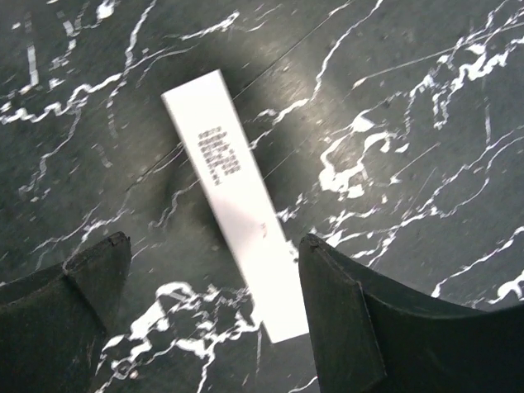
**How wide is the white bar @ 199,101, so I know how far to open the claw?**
I'd say 3.0 centimetres.

